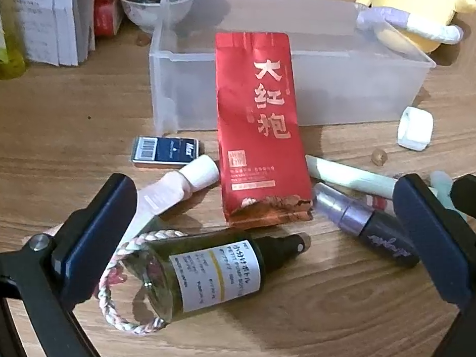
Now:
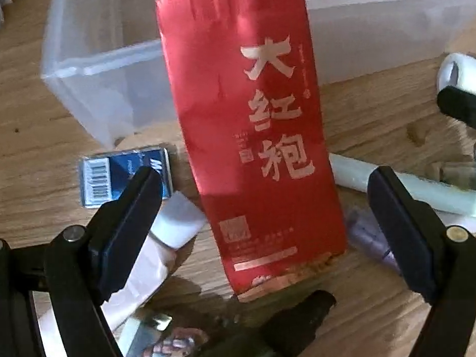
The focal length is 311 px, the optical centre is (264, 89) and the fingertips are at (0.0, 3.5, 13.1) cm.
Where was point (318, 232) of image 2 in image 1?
[290, 176]
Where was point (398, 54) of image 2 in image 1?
[365, 109]
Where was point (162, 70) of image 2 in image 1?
[211, 73]
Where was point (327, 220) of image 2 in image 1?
[296, 171]
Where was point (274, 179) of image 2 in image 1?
[265, 135]
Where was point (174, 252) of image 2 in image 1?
[191, 189]
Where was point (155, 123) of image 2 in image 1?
[193, 128]
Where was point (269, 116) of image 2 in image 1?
[265, 100]
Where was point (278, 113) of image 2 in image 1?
[271, 99]
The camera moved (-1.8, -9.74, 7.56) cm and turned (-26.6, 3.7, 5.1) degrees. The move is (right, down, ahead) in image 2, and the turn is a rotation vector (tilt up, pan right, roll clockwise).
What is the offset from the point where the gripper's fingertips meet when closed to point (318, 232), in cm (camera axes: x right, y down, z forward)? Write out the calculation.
In image 1: (290, 176)
Lens distortion: noticeable, but triangulation still works here
Without the rotation = (290, 176) rotated by (26.6, -3.7, -5.1) degrees = (270, 27)
Parallax in y = 27 - 232 = -205 px
Pixels from centre = 27 - 89 = -62 px
Depth = (focal length * move down - pixels from centre * move ahead) / parallax = (311 * (-9.74) - (-62) * 7.56) / (-205) = (-3029.14 - (-468.72)) / (-205) = -2560.42 / (-205) = 12.5 cm
Right of the camera ≈ 2.4 cm
Down from the camera ≈ 6.3 cm
Offset = (right, down, depth) - fingertips = (2.4, 6.3, 12.5) - (0.0, 3.5, 13.1) = (2.4, 2.8, -0.6) cm
If I closed now, would that point be between the fingertips? no
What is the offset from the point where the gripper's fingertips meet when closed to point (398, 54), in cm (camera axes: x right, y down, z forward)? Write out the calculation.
In image 1: (365, 109)
Lens distortion: noticeable, but triangulation still works here
Without the rotation = (365, 109) rotated by (26.6, -3.7, -5.1) degrees = (346, -51)
Parallax in y = -51 - 54 = -105 px
Pixels from centre = -51 - 89 = -140 px
Depth = (focal length * move down - pixels from centre * move ahead) / parallax = (311 * (-9.74) - (-140) * 7.56) / (-105) = (-3029.14 - (-1058.4)) / (-105) = -1970.74 / (-105) = 18.8 cm
Right of the camera ≈ 8.7 cm
Down from the camera ≈ -2.3 cm
Offset = (right, down, depth) - fingertips = (8.7, -2.3, 18.8) - (0.0, 3.5, 13.1) = (8.7, -5.8, 5.7) cm
If I closed now, would that point be between the fingertips? no
